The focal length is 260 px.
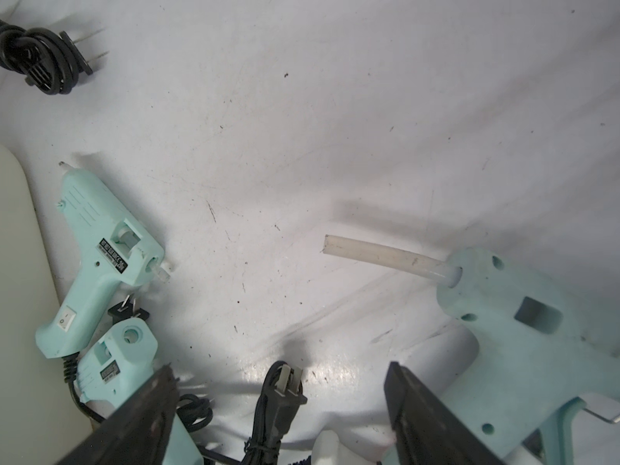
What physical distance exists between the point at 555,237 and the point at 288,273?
15.9cm

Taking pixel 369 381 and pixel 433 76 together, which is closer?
pixel 433 76

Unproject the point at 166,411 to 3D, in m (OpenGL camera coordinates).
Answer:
(-0.047, -0.054, -0.080)

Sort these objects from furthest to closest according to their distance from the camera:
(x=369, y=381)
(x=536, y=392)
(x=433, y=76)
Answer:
(x=369, y=381) > (x=433, y=76) > (x=536, y=392)

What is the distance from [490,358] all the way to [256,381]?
0.495 feet

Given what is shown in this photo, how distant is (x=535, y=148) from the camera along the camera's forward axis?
0.162m

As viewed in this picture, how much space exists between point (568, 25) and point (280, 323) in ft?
0.766

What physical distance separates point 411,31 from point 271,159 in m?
0.111

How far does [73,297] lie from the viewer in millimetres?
175

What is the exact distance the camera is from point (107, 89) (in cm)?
19.0

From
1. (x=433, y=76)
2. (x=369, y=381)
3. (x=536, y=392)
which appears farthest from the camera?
(x=369, y=381)

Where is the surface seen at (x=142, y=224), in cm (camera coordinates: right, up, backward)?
(-13.5, 0.6, -19.5)

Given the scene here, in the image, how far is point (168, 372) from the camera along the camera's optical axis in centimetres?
8.2

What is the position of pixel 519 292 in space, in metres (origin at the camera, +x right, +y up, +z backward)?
(0.102, -0.027, -0.139)

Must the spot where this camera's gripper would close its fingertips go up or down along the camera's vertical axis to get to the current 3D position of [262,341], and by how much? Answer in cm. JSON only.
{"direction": "down", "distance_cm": 2.5}

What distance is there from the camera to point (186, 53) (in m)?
0.180

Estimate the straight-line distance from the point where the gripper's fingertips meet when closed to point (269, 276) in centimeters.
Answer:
9.6

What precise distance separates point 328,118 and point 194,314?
0.547ft

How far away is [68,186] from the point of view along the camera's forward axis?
177 millimetres

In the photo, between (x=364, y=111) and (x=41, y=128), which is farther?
(x=41, y=128)

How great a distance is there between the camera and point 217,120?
181 mm

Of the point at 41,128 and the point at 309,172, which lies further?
the point at 41,128

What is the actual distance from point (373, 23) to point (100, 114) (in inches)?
8.30

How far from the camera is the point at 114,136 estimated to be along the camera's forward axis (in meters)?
0.193

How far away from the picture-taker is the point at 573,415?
0.144 m

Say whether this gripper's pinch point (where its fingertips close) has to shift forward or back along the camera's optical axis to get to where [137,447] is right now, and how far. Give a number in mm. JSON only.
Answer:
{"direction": "back", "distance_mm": 29}

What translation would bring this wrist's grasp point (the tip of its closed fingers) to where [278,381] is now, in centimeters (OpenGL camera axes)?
(-1.3, -4.3, -7.9)
